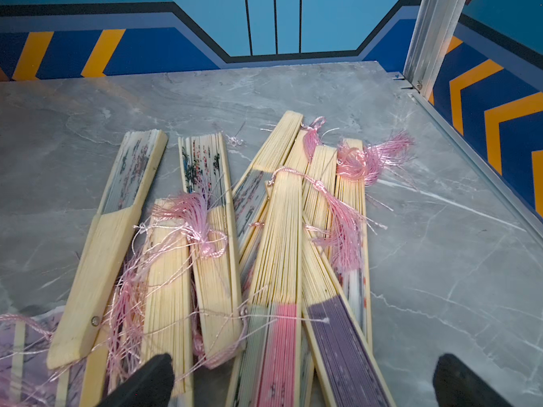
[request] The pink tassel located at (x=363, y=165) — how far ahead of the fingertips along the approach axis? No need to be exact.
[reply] 7 inches
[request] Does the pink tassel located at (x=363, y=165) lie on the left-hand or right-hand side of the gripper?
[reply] right
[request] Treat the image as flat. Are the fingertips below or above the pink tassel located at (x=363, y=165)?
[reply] below
